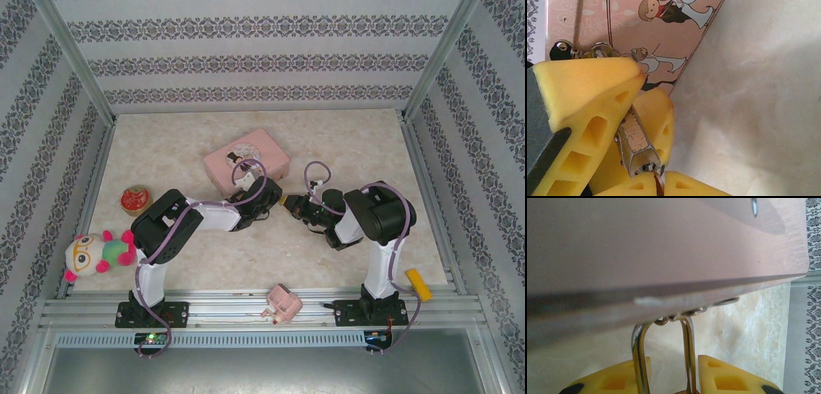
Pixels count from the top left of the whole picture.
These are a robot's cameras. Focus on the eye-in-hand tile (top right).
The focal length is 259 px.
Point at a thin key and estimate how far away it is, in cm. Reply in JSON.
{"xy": [657, 180], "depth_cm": 8.3}
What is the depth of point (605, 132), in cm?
9.2
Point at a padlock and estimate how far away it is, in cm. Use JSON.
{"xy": [636, 145], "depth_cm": 9.7}
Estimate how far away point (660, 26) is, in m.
0.141
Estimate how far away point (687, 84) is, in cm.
16.3
